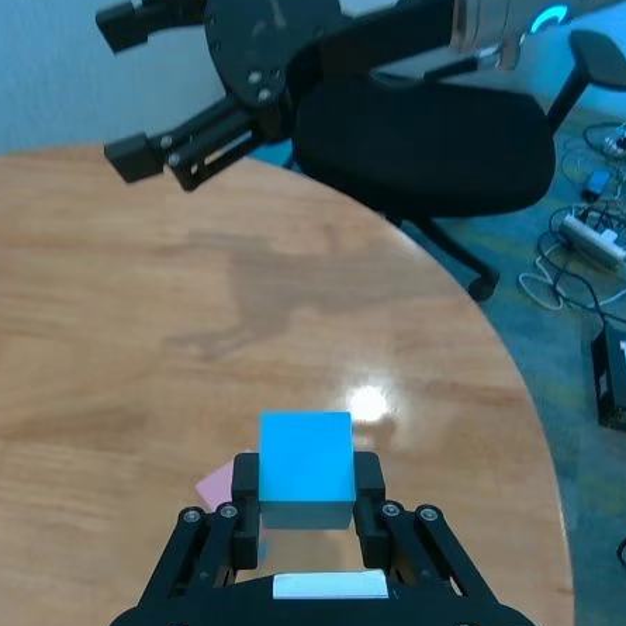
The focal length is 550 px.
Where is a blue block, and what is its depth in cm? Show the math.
Position in the image: (308, 490)
Opposite edges: (307, 412), (307, 528)
Apparent size = 528 - 412 = 116 px
Actual size ≈ 3.7 cm
Distance = focal length × actual size / apparent size = 550 × 3.7 / 116 = 17.5 cm
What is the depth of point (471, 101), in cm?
121.2
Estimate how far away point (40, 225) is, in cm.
43.5
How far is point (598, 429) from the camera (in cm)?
117.6
